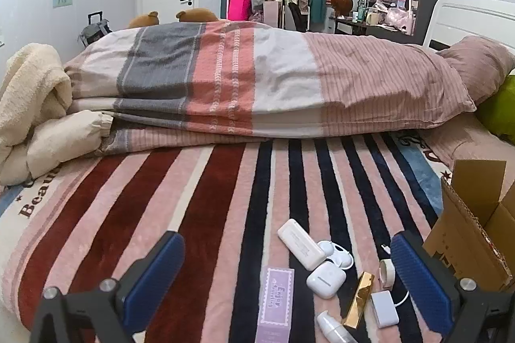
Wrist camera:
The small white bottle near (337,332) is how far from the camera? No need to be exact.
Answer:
~23 cm.
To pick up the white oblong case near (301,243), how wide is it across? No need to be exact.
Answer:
~4 cm.
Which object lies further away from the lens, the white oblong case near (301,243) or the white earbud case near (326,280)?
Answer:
The white oblong case.
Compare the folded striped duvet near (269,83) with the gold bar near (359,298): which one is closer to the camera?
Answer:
The gold bar.
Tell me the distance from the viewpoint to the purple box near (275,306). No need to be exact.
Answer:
~25 cm.
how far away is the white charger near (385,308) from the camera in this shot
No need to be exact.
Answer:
~26 cm.
